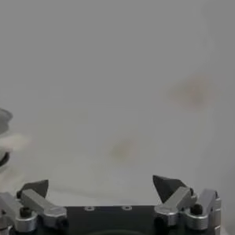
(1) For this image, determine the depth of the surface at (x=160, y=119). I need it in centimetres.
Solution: ~66.7 cm
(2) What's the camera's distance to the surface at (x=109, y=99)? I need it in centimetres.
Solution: ~67.0 cm
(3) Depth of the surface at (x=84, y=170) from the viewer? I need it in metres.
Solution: ~0.689 m
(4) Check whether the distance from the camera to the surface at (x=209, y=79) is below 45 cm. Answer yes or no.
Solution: No
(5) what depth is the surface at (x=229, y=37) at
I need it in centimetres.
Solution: ~64.0 cm
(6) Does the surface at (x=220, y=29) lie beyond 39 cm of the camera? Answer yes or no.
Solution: Yes
